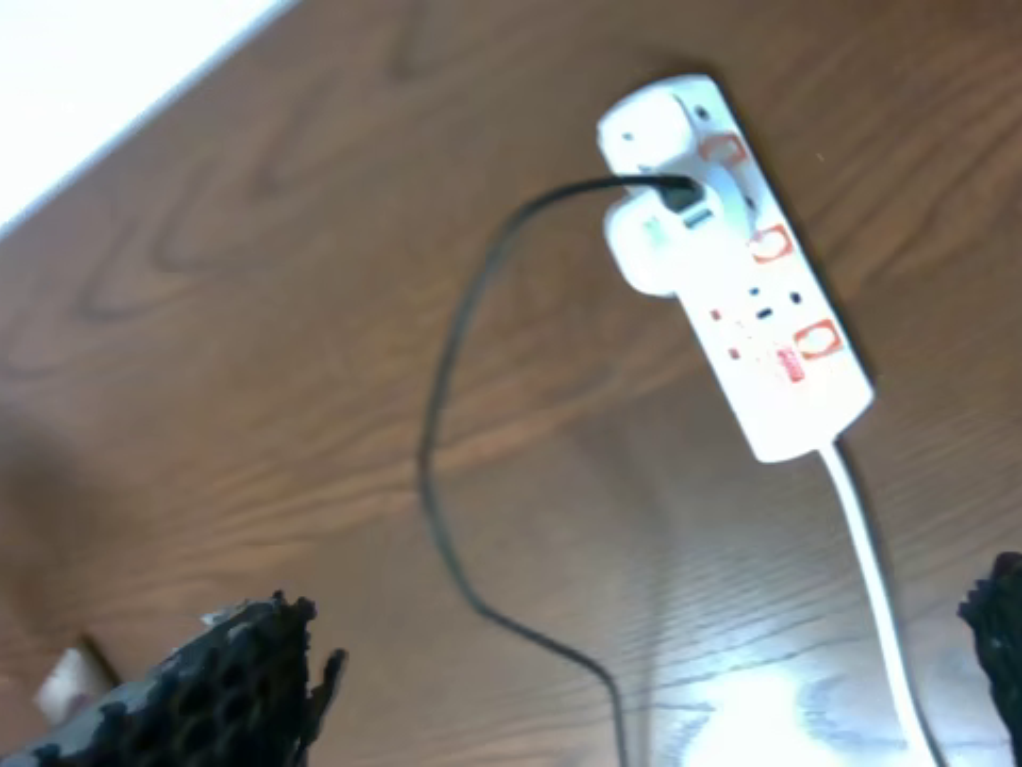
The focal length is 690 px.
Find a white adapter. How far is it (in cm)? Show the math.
Location: (710, 252)
Edge pixels: (628, 98), (810, 450)
Apparent span = √((810 - 628)² + (450 - 98)²) = 396 px
True span ≈ 20.6 cm
Depth = focal length · true span / apparent span = 690 · 20.6 / 396 = 35.9 cm
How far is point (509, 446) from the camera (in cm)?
42.6
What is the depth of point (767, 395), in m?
0.350
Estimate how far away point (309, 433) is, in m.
0.475
